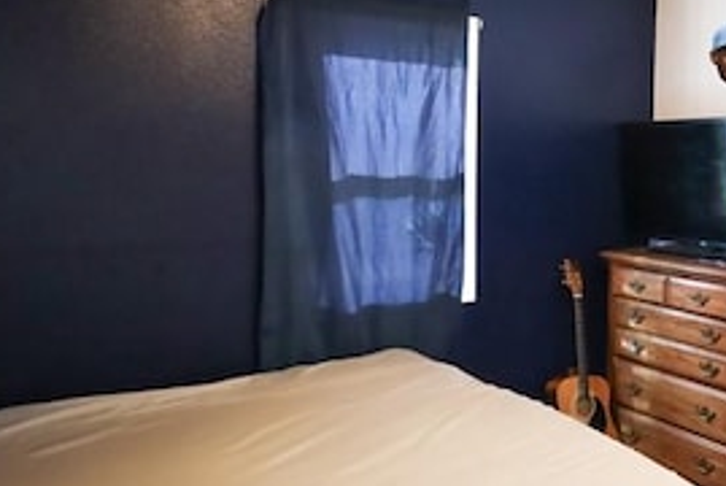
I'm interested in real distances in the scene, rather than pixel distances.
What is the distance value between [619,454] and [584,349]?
142cm

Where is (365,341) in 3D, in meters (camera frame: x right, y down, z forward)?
(0.03, 0.37, 2.80)

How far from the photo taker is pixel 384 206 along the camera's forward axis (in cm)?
275

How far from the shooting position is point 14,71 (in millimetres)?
2223

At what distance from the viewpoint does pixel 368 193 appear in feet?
8.92

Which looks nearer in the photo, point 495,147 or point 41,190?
point 41,190

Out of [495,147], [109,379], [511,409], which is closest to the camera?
[511,409]

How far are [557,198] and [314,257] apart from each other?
1.22m

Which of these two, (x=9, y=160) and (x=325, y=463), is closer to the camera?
(x=325, y=463)

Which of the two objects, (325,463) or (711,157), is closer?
(325,463)

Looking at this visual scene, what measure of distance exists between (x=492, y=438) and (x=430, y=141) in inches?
50.9

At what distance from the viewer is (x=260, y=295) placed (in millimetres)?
2617

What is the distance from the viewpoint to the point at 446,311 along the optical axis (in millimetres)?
2939

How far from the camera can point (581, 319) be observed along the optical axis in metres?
3.15

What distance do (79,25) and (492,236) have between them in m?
1.75

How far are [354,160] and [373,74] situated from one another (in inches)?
13.0

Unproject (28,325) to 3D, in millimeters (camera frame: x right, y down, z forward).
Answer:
(-991, 242, 2315)

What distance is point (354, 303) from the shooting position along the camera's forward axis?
9.00 feet

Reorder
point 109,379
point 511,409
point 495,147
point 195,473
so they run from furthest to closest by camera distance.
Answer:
point 495,147, point 109,379, point 511,409, point 195,473

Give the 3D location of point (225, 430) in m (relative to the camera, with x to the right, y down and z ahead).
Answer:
(-0.35, 0.49, 1.99)

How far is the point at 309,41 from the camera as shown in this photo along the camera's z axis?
8.43ft

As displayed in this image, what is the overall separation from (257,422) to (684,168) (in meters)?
1.97

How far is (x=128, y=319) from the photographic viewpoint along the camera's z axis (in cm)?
244
